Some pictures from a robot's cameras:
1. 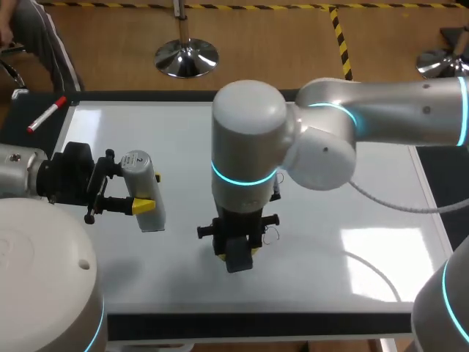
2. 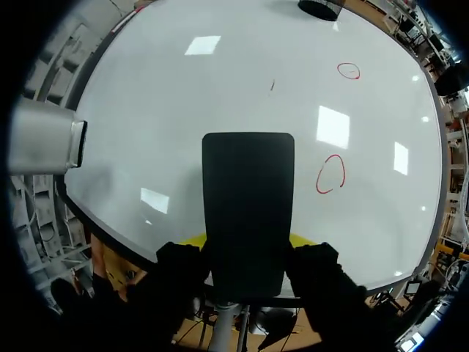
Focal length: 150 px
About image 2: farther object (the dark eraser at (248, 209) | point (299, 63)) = point (299, 63)
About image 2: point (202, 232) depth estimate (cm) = 15.5
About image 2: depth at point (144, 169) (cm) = 15.7
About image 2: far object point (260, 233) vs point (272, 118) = point (272, 118)
